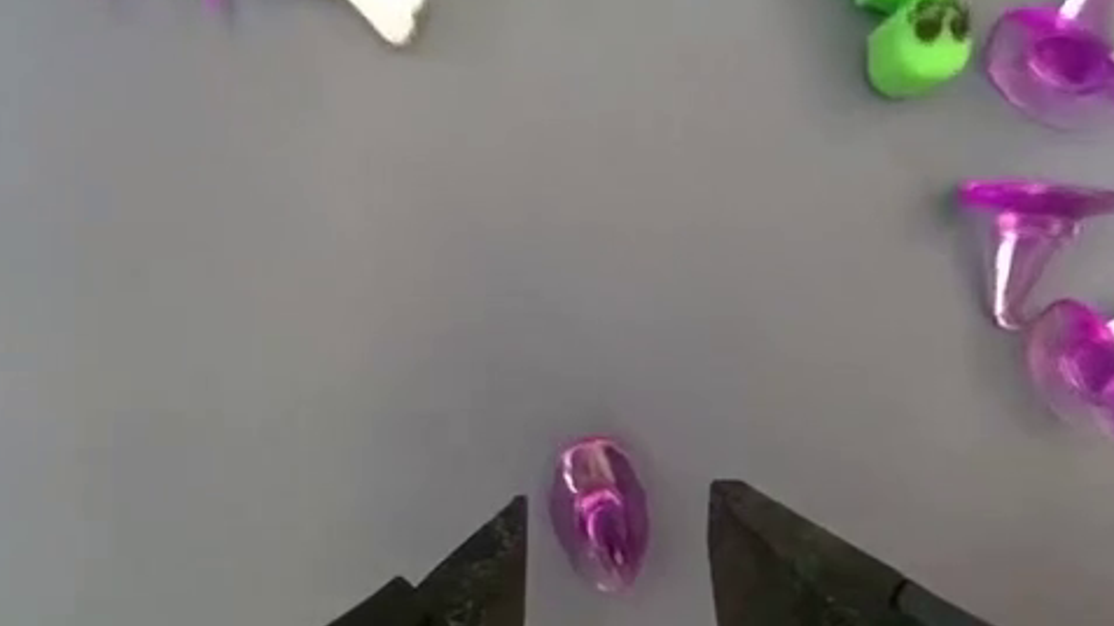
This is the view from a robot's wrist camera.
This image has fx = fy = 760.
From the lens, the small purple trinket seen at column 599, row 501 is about twelve centimetres away.
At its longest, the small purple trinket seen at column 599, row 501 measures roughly two centimetres.
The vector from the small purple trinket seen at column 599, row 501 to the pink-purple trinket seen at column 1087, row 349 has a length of eight centimetres.
